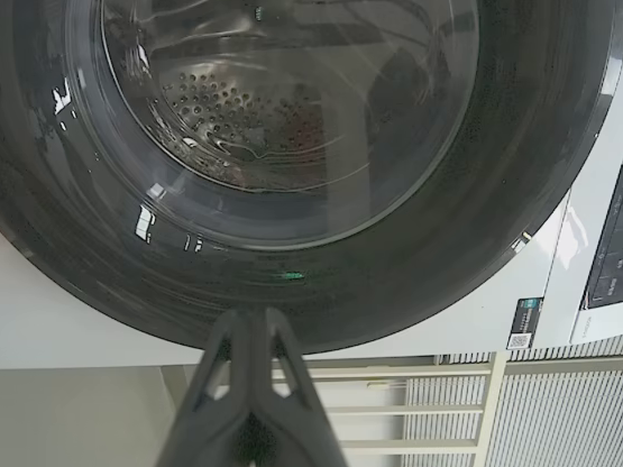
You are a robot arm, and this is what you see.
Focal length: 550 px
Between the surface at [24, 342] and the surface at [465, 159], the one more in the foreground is the surface at [465, 159].
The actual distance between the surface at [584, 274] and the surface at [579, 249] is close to 2.9 cm.
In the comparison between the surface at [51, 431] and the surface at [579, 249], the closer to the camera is the surface at [579, 249].
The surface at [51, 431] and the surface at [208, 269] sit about 75.6 cm from each other.
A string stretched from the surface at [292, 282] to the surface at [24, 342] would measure 27.7 cm.
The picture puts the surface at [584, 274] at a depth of 50.7 cm.
